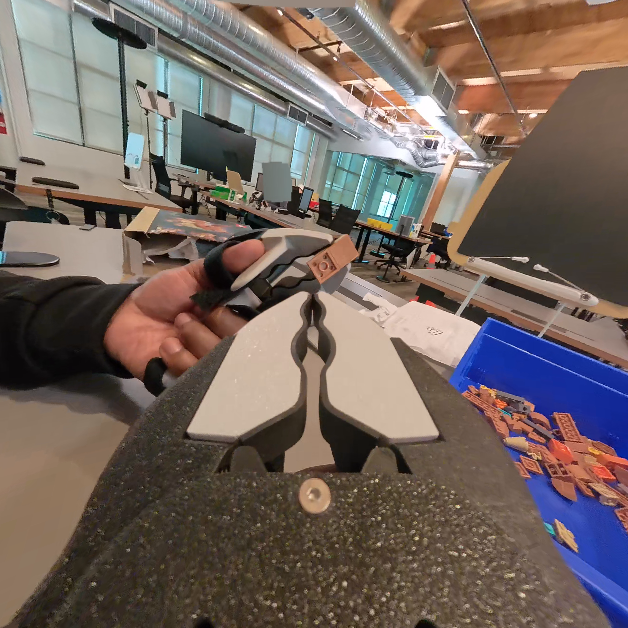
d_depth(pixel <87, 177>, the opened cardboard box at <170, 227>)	145.6 centimetres.
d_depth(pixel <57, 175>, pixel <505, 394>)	135.3 centimetres.
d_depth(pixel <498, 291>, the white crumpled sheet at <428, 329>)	150.8 centimetres.
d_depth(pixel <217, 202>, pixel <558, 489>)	353.4 centimetres.
